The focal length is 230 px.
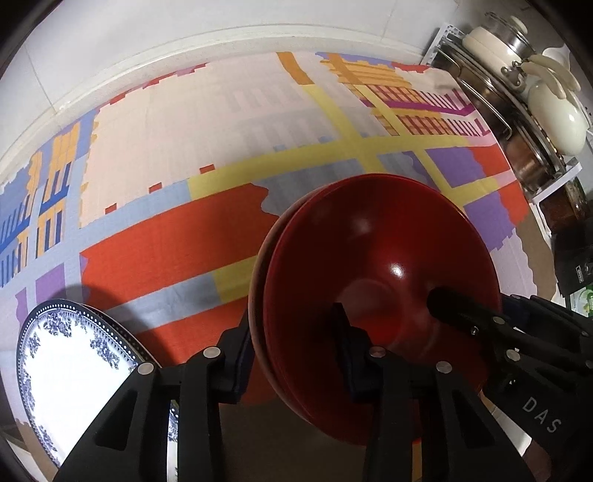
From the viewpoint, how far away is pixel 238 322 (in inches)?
5.45

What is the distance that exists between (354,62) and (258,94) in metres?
0.206

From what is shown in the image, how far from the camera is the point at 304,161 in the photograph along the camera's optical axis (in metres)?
0.188

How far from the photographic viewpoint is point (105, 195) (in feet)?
0.501

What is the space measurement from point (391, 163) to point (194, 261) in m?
0.202

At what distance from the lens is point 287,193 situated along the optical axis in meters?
0.175

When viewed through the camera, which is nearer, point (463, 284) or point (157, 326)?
point (463, 284)

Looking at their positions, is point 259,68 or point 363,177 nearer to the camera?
point 363,177

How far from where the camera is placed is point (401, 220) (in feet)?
0.369

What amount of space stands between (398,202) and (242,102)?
0.202 meters

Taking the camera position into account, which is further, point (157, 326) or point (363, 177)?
point (157, 326)

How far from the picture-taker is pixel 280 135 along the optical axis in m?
0.195

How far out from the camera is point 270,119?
0.201 m

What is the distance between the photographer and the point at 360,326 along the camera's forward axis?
127mm

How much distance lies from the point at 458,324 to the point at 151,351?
0.602 feet

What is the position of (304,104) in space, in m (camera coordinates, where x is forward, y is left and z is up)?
(0.217, -0.012, 0.167)

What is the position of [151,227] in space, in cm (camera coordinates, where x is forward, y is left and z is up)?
(15.1, 11.0, 1.9)
